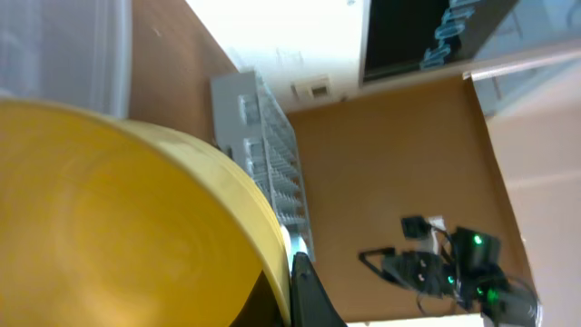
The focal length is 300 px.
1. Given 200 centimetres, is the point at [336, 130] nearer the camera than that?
Yes.
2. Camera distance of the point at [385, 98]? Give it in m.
1.182 metres.
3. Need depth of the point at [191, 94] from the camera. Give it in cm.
54.3 centimetres.
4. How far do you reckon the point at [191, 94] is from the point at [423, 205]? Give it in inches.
34.8 inches.
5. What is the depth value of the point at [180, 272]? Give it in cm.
13.6 centimetres.
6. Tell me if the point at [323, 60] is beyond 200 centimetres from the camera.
No.
